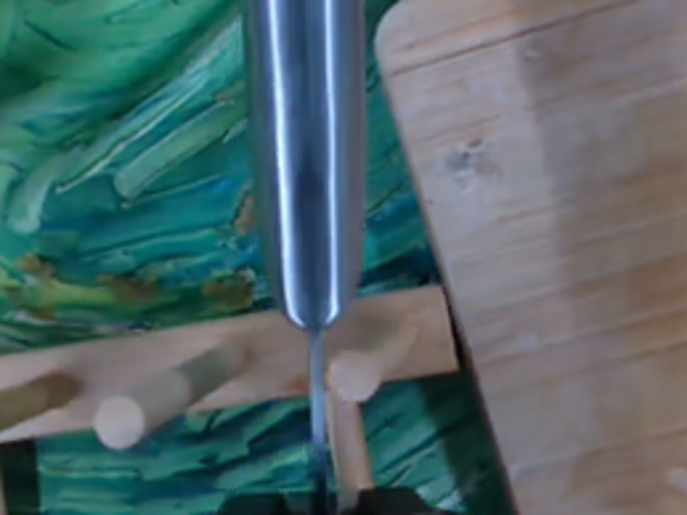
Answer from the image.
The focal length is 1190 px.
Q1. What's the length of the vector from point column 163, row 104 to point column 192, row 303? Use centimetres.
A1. 5.2

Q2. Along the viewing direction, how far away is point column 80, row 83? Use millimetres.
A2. 309

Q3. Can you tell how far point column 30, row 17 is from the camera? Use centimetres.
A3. 30.9

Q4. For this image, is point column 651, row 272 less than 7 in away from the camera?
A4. No.

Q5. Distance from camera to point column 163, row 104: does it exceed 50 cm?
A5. No.

